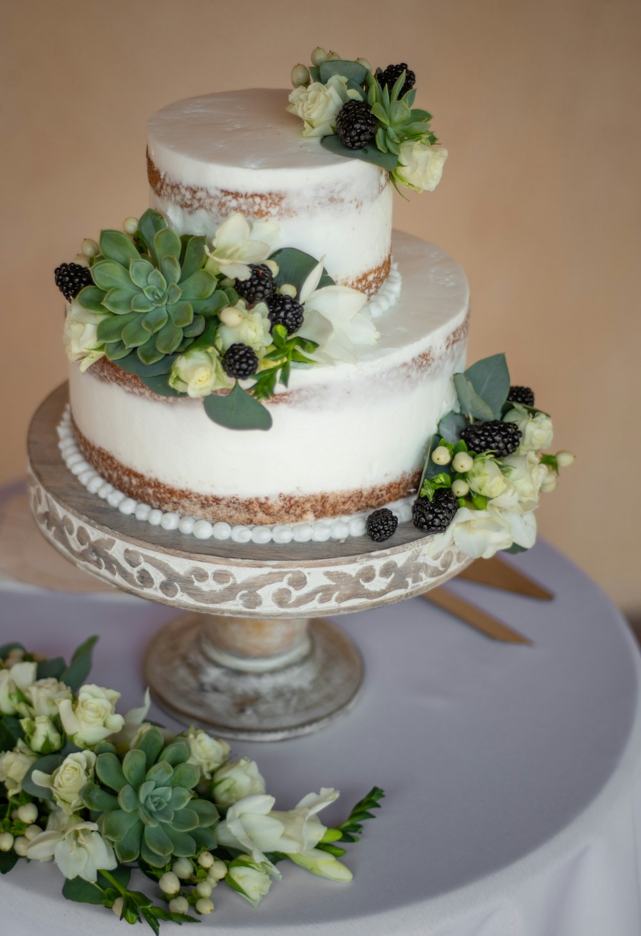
Depth to the top cake tier, please. In inches, please. -> about 34.1 in
will need to grip the green succulent rosette at <152, 291>, how wide is it
In inches, please. -> about 3.1 in
What's the end-to-end length of the floral arrangement on cake at <207, 313>, in inches? -> about 6.9 in
What is the true length of the blackberry at <492, 437>, not its size in pixels, in inches? -> about 1.4 in
Any idea how wide the blackberry at <492, 437> is, in inches? -> about 0.8 in
Along whichever side is longest, how long is the top cake tier, in inches? -> about 6.1 in
